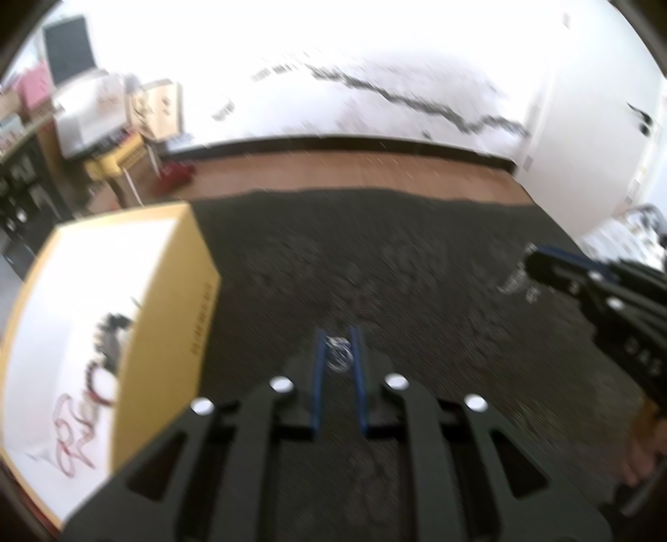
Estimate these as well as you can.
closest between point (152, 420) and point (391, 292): point (152, 420)
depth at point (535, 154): 1176 mm
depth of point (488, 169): 1468 mm
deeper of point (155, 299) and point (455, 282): point (455, 282)
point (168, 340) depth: 153 mm
